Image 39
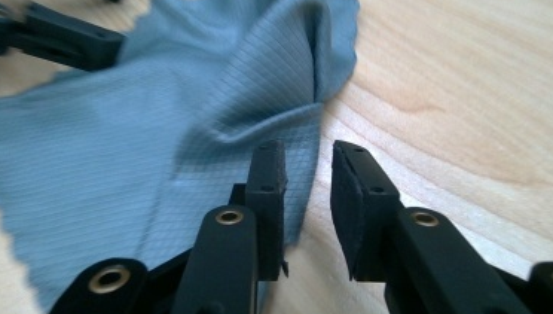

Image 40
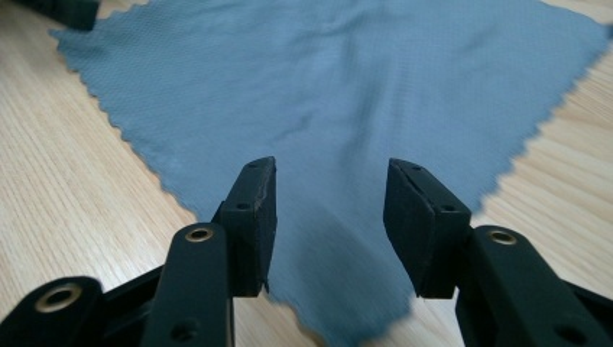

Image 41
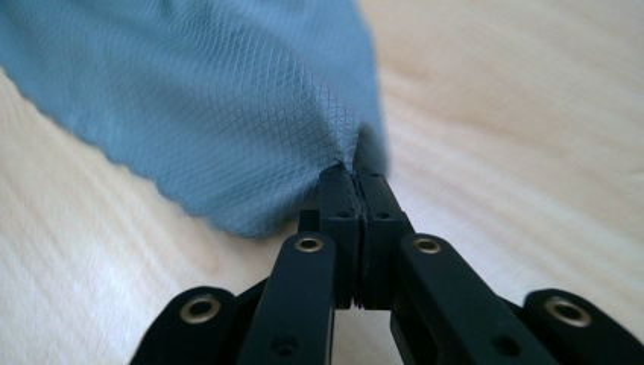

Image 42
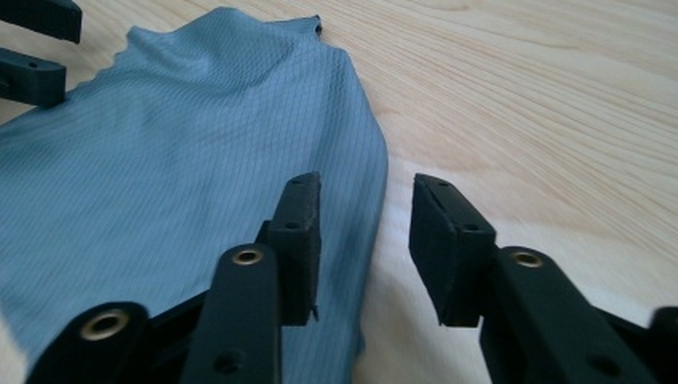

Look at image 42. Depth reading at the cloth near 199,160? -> 16.4cm, roughly.
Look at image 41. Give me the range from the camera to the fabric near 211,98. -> Roughly 11.8cm.
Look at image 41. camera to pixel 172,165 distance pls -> Close to 11.4cm.
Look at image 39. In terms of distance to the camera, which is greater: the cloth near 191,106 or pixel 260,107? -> the cloth near 191,106
